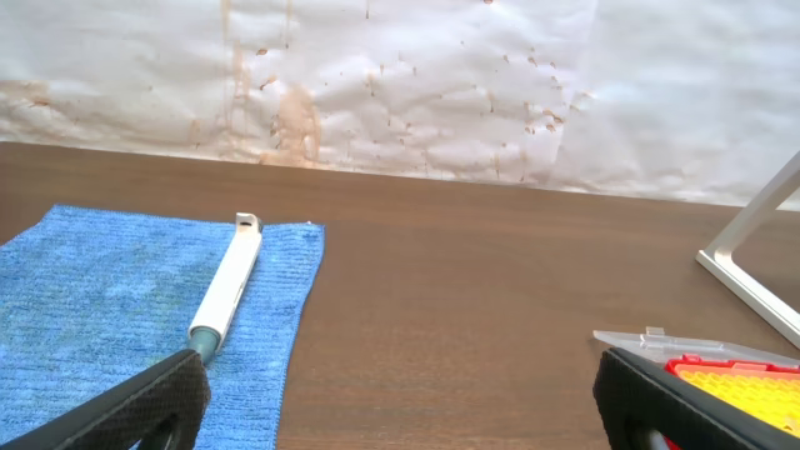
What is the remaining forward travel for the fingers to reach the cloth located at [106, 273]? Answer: 217 mm
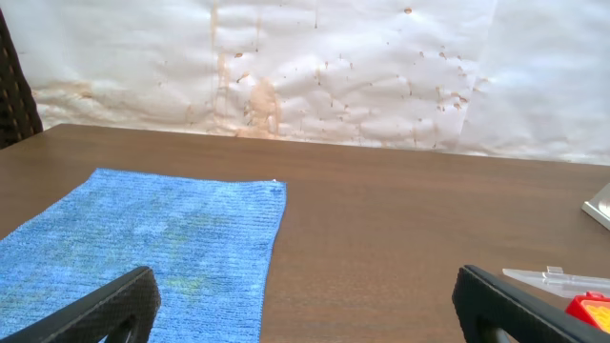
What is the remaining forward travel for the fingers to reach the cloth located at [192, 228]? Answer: 225 mm
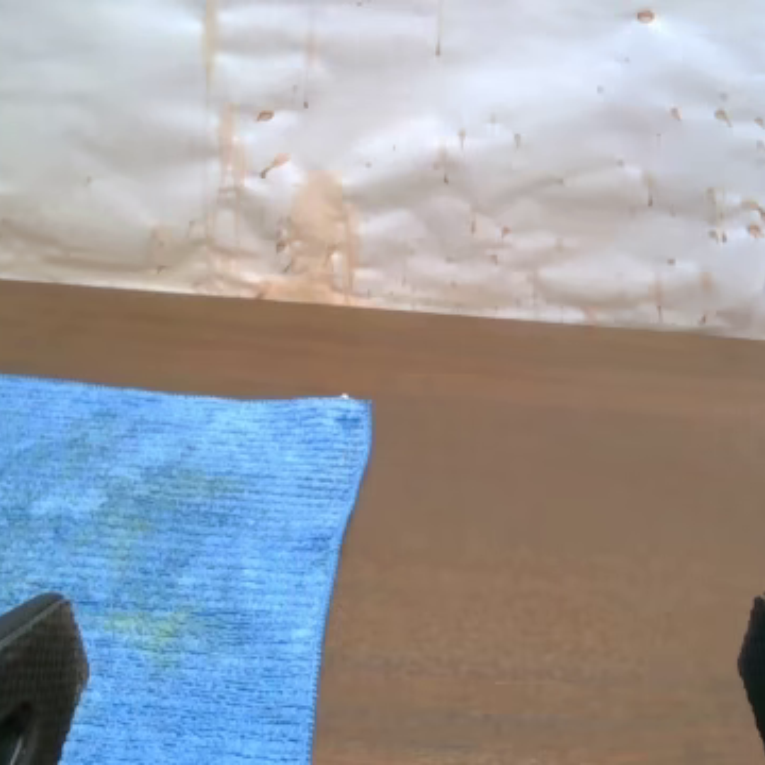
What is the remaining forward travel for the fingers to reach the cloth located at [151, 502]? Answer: 226 mm
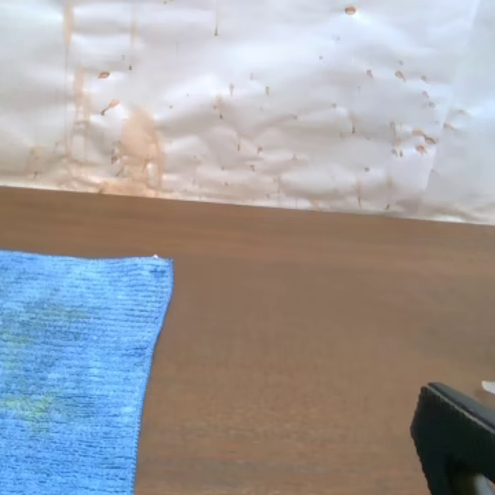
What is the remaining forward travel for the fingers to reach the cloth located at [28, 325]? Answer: 226 mm
